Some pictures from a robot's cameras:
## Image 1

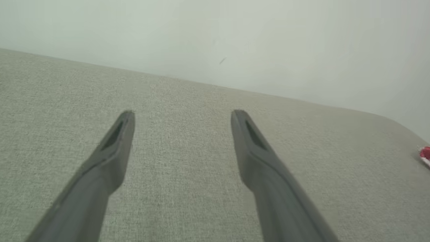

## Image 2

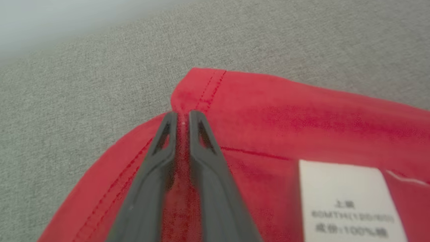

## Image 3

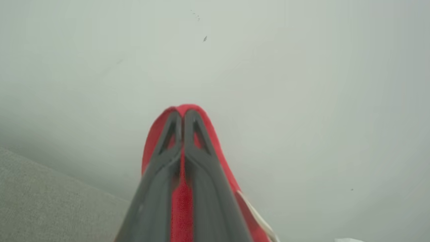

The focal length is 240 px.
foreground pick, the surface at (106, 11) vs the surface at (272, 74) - the surface at (106, 11)
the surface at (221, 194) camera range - 2.7in
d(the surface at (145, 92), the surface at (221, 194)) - 13.7in
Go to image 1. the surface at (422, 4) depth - 26.2in
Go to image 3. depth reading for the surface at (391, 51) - 19.2in
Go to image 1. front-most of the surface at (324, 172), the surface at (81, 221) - the surface at (81, 221)
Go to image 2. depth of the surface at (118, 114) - 5.5in
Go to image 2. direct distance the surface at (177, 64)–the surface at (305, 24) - 3.9in
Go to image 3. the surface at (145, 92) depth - 15.3in
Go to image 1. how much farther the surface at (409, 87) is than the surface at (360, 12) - 7.8in
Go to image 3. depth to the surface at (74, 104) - 14.3in
